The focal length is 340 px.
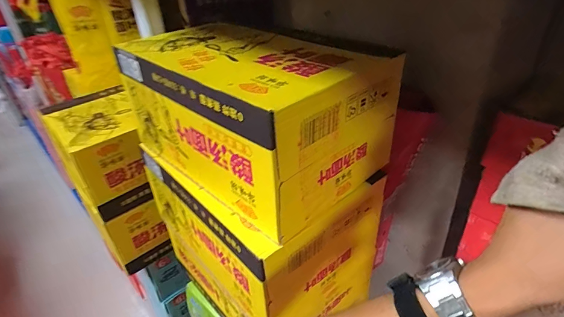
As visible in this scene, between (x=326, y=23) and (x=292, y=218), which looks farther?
(x=326, y=23)

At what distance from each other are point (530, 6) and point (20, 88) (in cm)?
238.2

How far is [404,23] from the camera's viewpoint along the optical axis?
0.715 m

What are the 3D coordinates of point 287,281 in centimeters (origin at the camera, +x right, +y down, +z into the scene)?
(0.8, 18.2, 50.7)

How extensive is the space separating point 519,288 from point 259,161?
0.869 feet

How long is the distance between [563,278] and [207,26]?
630 millimetres

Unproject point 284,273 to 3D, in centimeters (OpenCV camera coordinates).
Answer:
(0.4, 16.4, 49.1)

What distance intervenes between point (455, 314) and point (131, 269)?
866 mm

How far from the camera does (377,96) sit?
493 mm

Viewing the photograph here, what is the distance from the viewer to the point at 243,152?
1.367 ft

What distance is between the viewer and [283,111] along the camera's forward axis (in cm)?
36.1

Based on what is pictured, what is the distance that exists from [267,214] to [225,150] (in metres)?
0.099

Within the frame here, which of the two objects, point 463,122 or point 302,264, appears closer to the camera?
point 302,264

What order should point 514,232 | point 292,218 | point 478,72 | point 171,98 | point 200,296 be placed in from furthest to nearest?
point 200,296, point 478,72, point 171,98, point 292,218, point 514,232

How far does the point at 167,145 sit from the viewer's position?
58.7 centimetres

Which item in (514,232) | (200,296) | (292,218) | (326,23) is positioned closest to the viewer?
(514,232)

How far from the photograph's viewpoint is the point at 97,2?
2.622ft

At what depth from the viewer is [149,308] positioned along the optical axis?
2.240 metres

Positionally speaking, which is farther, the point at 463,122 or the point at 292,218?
the point at 463,122

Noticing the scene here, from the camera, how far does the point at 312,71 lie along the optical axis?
1.496 ft

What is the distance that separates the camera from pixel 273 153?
38.2 cm

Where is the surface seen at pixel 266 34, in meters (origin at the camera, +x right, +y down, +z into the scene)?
(-0.027, -0.212, 0.590)

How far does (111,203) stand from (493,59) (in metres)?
0.818
